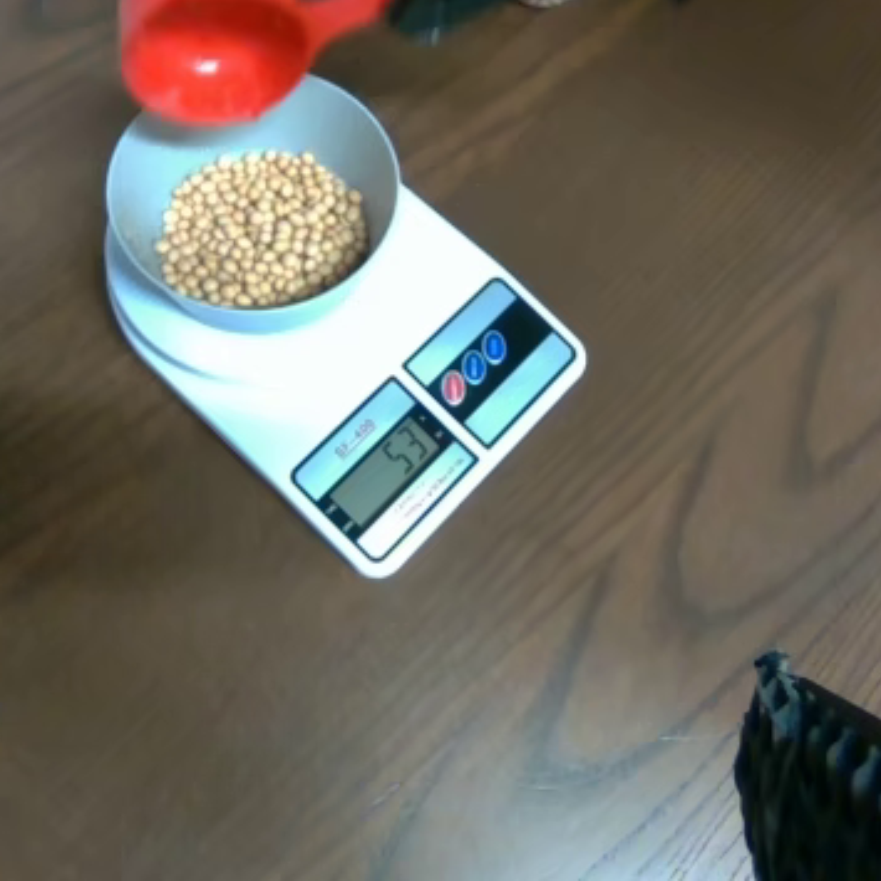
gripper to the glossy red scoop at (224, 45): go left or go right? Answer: Left.
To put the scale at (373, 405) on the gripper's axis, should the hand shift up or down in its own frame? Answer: Down.
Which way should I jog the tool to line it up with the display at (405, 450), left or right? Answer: Right.
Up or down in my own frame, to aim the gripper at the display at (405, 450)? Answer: Down.
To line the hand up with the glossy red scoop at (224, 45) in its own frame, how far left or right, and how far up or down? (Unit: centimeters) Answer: 4.8 centimeters to the left and 7.1 centimeters up.
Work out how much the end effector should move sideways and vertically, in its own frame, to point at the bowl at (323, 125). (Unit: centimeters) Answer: 1.9 centimeters to the left and 3.8 centimeters up.
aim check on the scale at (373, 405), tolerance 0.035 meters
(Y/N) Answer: N.
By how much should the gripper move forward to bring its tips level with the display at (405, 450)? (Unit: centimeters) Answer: 25.3 centimeters.
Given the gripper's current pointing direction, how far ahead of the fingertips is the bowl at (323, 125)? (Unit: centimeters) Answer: 31.2 centimeters.
